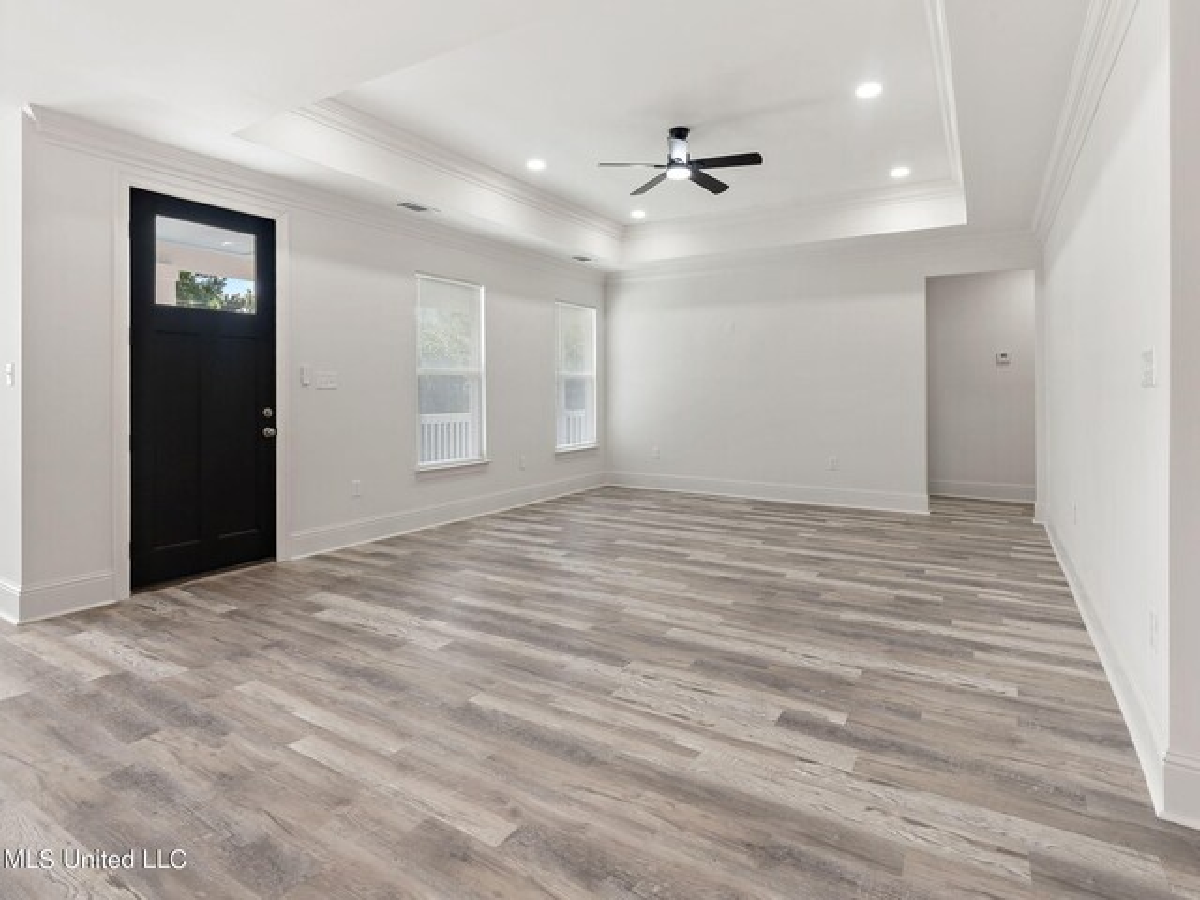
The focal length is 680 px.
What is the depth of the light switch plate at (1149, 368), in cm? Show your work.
Edges: (1148, 348), (1149, 388)
True span ≈ 12.2 cm
Apparent span = √((1149 − 1148)² + (388 − 348)²) = 40 px
Depth = focal length × true span ÷ apparent span = 680 × 12.2 ÷ 40 = 207.4 cm
